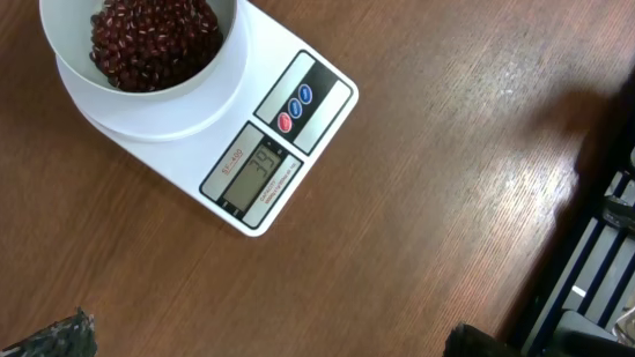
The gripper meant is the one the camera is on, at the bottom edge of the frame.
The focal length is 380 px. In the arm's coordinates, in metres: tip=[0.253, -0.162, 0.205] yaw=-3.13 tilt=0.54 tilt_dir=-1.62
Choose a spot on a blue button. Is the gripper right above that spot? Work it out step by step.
Blue button: pixel (294, 105)
Going straight down, the gripper lands at: (264, 270)
Offset right in the picture ≈ 0.022 m
Offset up in the picture ≈ 0.134 m
Picture right, in the arm's axes = (cos(yaw), sin(yaw)) = (cos(-3.13), sin(-3.13)) = (-1.000, -0.012)
Picture up, in the arm's axes = (-sin(yaw), cos(yaw)) = (0.012, -1.000)
Move = offset right * picture right + offset up * picture up = 0.022 * (-1.000, -0.012) + 0.134 * (0.012, -1.000) = (-0.020, -0.134) m
Goal = tip + move = (0.253, -0.162) + (-0.020, -0.134) = (0.233, -0.296) m
Length of the move = sqrt((-0.020)^2 + (-0.134)^2) = 0.135 m
Lined up (within 0.02 m)? 0.135 >= 0.02, so no
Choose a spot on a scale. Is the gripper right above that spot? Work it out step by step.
Scale: pixel (233, 139)
Going straight down, the gripper lands at: (264, 270)
Offset right in the picture ≈ -0.027 m
Offset up in the picture ≈ 0.104 m
Picture right, in the arm's axes = (cos(yaw), sin(yaw)) = (cos(-3.13), sin(-3.13)) = (-1.000, -0.012)
Picture up, in the arm's axes = (-sin(yaw), cos(yaw)) = (0.012, -1.000)
Move = offset right * picture right + offset up * picture up = -0.027 * (-1.000, -0.012) + 0.104 * (0.012, -1.000) = (0.028, -0.104) m
Goal = tip + move = (0.253, -0.162) + (0.028, -0.104) = (0.281, -0.266) m
Length of the move = sqrt(0.028^2 + (-0.104)^2) = 0.108 m
Lined up (within 0.02 m)? 0.108 >= 0.02, so no
